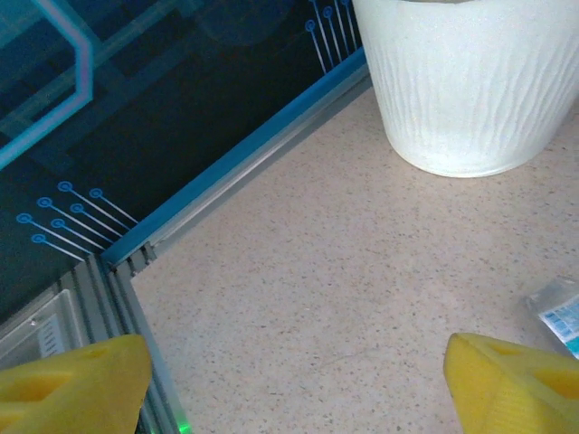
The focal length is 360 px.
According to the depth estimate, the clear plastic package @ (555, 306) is 12.1 inches from the camera.
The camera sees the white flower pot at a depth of 12.3 inches.
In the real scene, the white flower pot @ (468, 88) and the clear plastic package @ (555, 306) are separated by 8.2 inches, point to point.
